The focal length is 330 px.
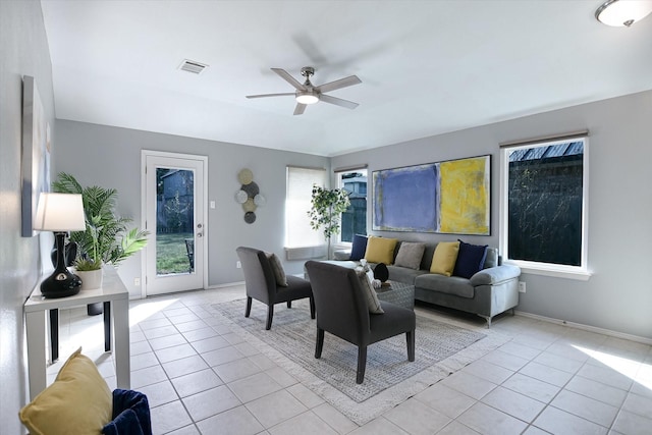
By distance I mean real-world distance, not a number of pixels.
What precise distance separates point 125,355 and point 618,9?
3972mm

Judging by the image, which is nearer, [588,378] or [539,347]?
[588,378]

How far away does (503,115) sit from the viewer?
166 inches

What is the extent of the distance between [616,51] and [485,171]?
6.00 ft

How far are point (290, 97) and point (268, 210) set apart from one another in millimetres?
2291

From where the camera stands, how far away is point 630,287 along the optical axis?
3.37 meters

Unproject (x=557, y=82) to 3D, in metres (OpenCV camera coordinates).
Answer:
(2.36, -1.38, 3.40)

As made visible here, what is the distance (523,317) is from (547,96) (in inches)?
102

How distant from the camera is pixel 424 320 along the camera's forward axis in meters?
3.99

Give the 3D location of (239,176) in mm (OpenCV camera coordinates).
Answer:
(-1481, -701, 5746)

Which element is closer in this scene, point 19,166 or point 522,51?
point 19,166

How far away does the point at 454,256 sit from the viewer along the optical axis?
171 inches

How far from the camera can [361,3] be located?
2.38 metres

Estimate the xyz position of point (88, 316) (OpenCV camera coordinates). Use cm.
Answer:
(-289, 120, 406)

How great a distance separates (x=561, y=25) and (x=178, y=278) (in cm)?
544

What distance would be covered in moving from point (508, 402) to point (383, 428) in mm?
946

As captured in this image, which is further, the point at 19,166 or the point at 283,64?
the point at 283,64

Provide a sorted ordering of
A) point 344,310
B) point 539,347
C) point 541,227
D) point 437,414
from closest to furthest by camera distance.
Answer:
1. point 437,414
2. point 344,310
3. point 539,347
4. point 541,227

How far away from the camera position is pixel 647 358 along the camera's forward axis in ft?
9.70

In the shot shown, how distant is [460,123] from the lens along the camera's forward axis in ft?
15.2

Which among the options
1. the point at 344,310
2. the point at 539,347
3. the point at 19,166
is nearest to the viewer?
the point at 19,166

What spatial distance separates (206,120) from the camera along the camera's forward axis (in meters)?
4.95

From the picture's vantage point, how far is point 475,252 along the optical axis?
422 centimetres
